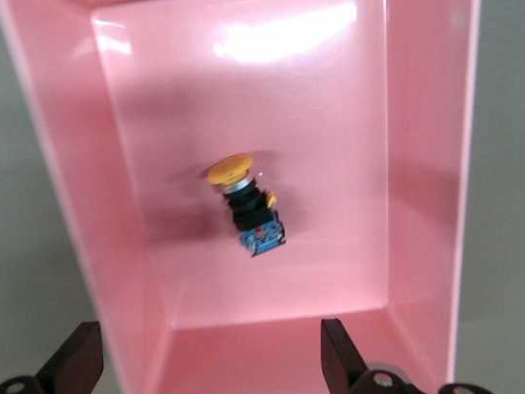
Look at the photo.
How far forward must the end effector still travel before its fingertips come level with the pink plastic bin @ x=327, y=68?
A. 65 millimetres B. 96 millimetres C. 44 millimetres D. 141 millimetres
-> D
Right or left: which way to slide the gripper toward the pink plastic bin?
A. left B. right
-> B
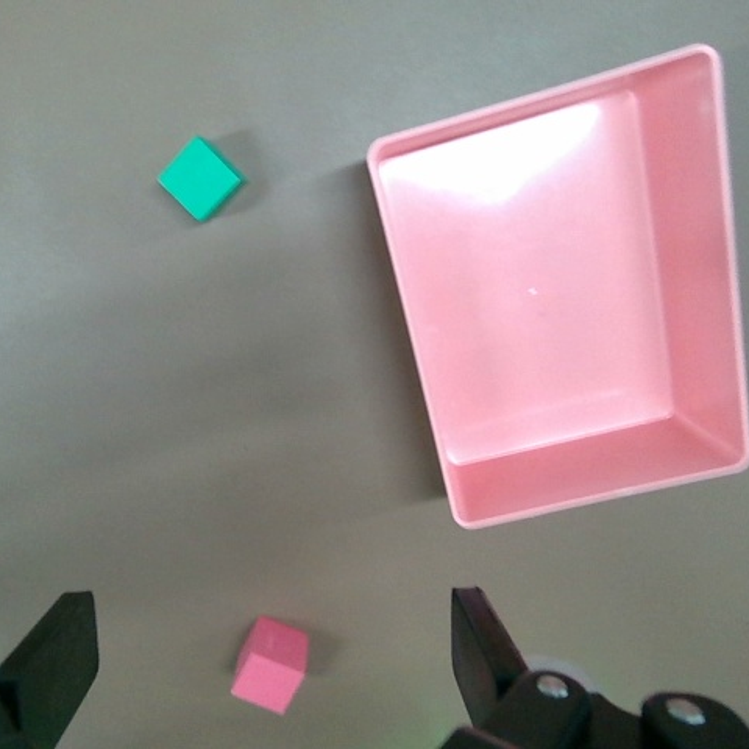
How far forward must the end effector still travel before its fingertips come level with the green cube?
A. 222 millimetres B. 350 millimetres
-> B
Right or left: which way to slide the gripper toward the green cube?
A. left B. right
-> A
